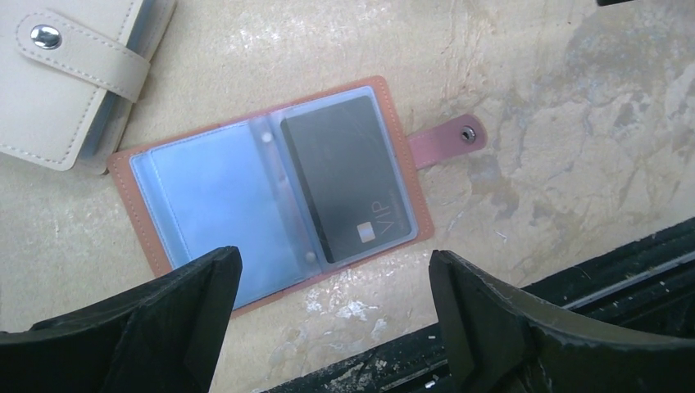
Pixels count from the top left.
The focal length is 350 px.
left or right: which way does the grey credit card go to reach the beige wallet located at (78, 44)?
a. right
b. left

b.

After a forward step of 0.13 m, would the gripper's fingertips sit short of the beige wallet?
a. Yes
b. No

b.

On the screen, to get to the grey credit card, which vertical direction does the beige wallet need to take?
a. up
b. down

b.

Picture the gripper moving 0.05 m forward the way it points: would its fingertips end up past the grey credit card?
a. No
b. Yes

a.

